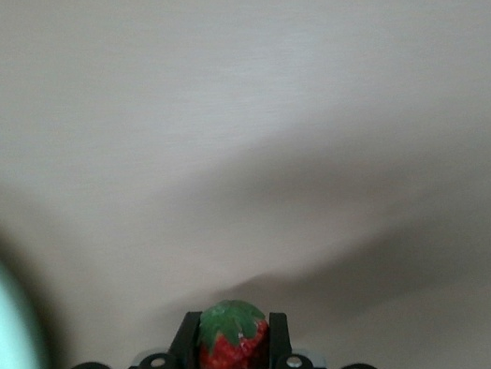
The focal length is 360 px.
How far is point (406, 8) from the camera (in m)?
0.155
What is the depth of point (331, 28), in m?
0.160
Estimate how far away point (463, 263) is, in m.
0.170
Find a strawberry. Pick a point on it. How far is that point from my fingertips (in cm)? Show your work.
Where the fingertips would meet: pixel (234, 334), depth ≈ 16.4 cm
Strawberry: pixel (234, 328), depth ≈ 13.6 cm
Forward = object depth − fingertip depth = 13.6 − 16.4 = -2.8 cm
Right of the fingertips ≈ 0.2 cm
Down from the fingertips ≈ -1.3 cm
Total distance = √(forward² + right² + down²) = √((-2.8)² + 0.2² + (-1.3)²) = 3.1 cm
